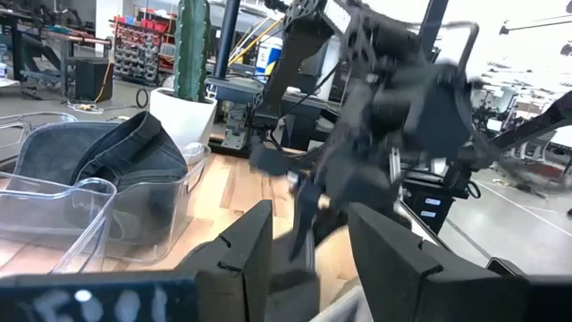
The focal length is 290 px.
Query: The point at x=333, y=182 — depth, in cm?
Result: approx. 28.1 cm
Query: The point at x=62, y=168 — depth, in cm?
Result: approx. 40.1 cm
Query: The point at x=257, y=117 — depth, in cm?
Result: approx. 69.3 cm
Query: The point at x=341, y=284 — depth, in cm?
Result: approx. 46.1 cm
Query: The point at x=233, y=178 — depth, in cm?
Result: approx. 77.4 cm
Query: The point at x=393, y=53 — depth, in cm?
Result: approx. 28.7 cm
